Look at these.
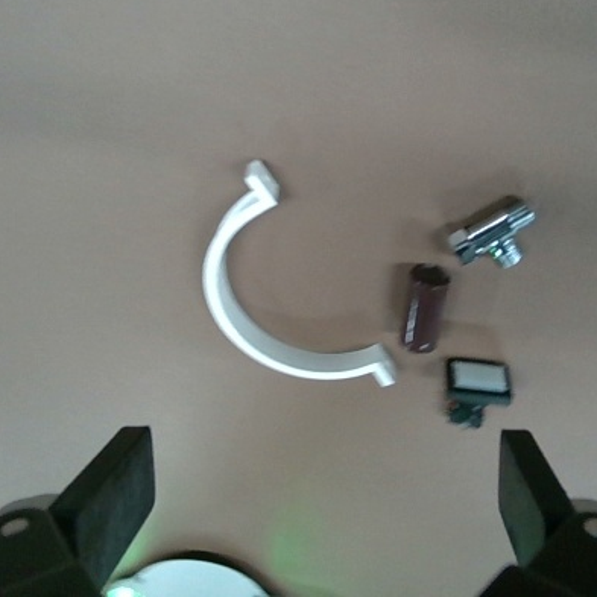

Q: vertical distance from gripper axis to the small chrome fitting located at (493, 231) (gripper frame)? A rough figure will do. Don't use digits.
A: Up by five centimetres.
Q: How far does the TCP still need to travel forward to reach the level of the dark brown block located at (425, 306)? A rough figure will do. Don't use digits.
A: Twenty-five centimetres.
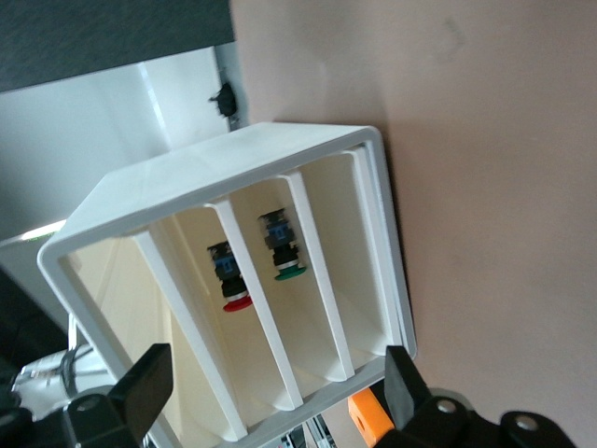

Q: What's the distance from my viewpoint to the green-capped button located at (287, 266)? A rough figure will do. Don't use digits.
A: Forty-two centimetres.
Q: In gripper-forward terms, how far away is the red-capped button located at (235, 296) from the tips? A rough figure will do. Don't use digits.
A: Twenty-four centimetres.
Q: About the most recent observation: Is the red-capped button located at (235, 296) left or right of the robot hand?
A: Left.
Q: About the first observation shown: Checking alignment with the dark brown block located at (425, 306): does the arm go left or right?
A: Right.
